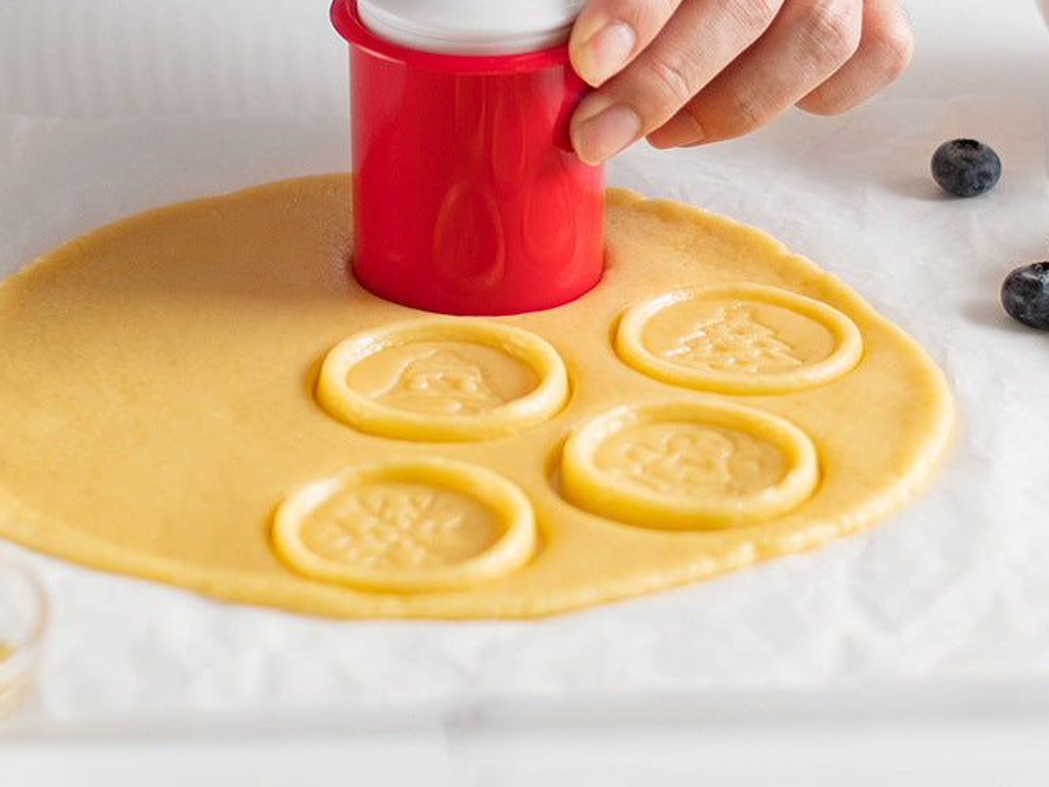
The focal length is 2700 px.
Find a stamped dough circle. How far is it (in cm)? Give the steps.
Position in the image: (738, 338)
Endpoints: (616, 335), (861, 344)
Size in the image = sqrt((861 - 616)**2 + (344 - 335)**2) = 245 px
True size ~ 6.1 cm
Depth = focal length * true size / size in the image = 2700 * 6.1 / 245 = 67.2 cm
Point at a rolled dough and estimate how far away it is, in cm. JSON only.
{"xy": [420, 418], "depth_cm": 63.0}
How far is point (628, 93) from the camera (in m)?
0.662
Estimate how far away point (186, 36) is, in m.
0.848
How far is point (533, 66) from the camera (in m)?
0.650
